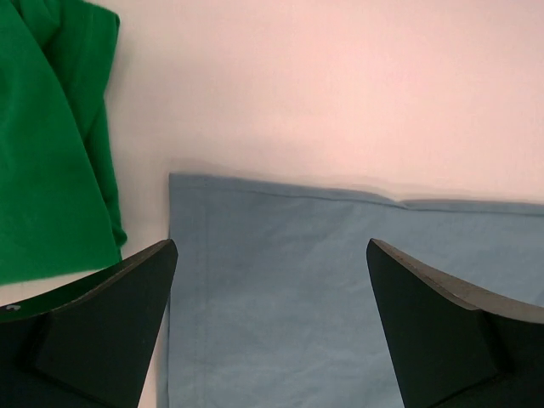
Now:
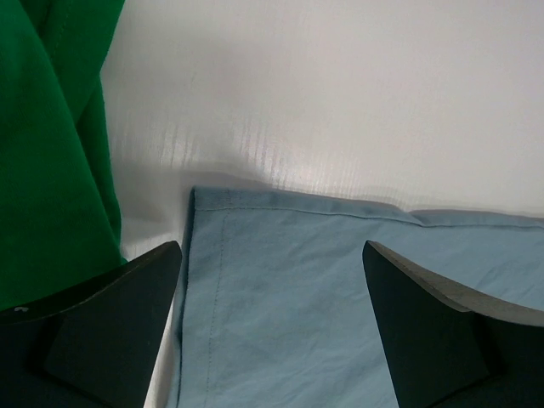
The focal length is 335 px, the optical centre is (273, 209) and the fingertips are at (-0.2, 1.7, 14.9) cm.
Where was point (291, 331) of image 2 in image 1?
[281, 320]
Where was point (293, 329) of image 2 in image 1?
[282, 318]
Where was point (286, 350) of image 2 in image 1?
[276, 341]
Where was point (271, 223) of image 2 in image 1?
[250, 207]
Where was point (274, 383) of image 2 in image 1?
[271, 378]
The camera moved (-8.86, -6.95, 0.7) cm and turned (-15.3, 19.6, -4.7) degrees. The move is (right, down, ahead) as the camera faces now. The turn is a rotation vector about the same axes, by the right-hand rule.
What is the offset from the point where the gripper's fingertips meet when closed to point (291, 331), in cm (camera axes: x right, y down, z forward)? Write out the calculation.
In image 1: (281, 320)
Lens distortion: small
Corrected for the turn = (281, 320) rotated by (15.3, -19.6, 4.7) degrees = (159, 225)
Parallax in x = 159 - 291 = -132 px
Pixels from centre = 159 - 273 = -114 px
Depth = (focal length · move right - pixels from centre · move ahead) / parallax = (335 · (-8.86) - (-114) · 0.7) / (-132) = (-2968.1 - (-79.8)) / (-132) = -2888.3 / (-132) = 21.9 cm
Right of the camera = (x - centre x) · depth / focal length = (291 - 273) · 21.9 / 335 = 1.2 cm
Down from the camera = (y - centre y) · depth / focal length = (331 - 209) · 21.9 / 335 = 8.0 cm
From the fingertips = (right, down, depth) - fingertips = (1.2, 8.0, 21.9) - (-0.2, 1.7, 14.9) = (1.4, 6.3, 7.0) cm
Would the fingertips close on that exact spot? no
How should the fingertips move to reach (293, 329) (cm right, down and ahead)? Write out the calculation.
In image 1: (282, 318)
Lens distortion: small
Corrected for the turn = (282, 318) rotated by (15.3, -19.6, 4.7) degrees = (160, 223)
Parallax in x = 160 - 293 = -133 px
Pixels from centre = 160 - 273 = -113 px
Depth = (focal length · move right - pixels from centre · move ahead) / parallax = (335 · (-8.86) - (-113) · 0.7) / (-133) = (-2968.1 - (-79.1)) / (-133) = -2889 / (-133) = 21.7 cm
Right of the camera = (x - centre x) · depth / focal length = (293 - 273) · 21.7 / 335 = 1.3 cm
Down from the camera = (y - centre y) · depth / focal length = (329 - 209) · 21.7 / 335 = 7.8 cm
From the fingertips = (right, down, depth) - fingertips = (1.3, 7.8, 21.7) - (-0.2, 1.7, 14.9) = (1.5, 6.1, 6.8) cm
Would the fingertips close on that exact spot? no
